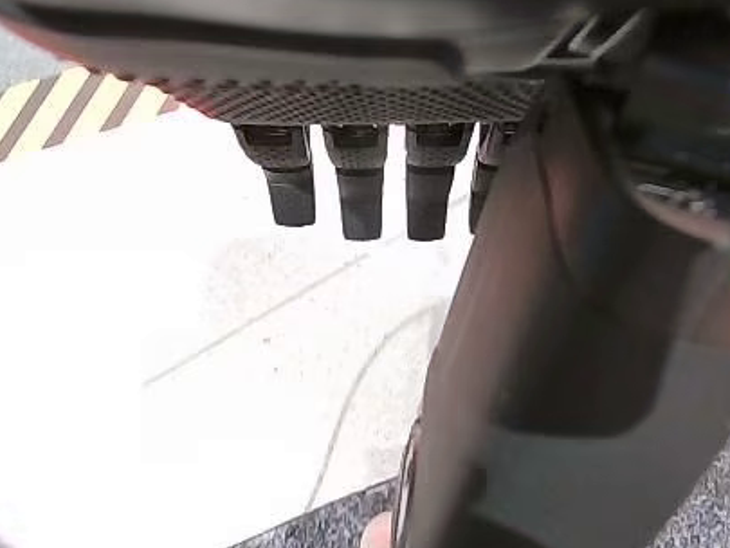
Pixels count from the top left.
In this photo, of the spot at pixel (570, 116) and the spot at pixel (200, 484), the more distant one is the spot at pixel (200, 484).
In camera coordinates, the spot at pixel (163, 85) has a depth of 8 centimeters.
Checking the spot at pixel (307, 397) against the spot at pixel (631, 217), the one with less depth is the spot at pixel (631, 217).
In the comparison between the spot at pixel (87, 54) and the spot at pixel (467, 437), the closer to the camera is the spot at pixel (87, 54).
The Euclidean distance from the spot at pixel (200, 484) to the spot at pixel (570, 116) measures 55 centimeters.
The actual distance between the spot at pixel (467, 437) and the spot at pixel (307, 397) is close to 44 centimeters.
